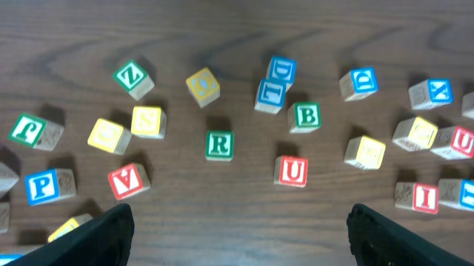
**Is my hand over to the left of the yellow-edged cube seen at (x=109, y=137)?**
no

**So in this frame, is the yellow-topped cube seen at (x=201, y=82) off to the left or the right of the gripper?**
left

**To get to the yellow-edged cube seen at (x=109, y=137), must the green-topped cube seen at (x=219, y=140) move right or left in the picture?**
left

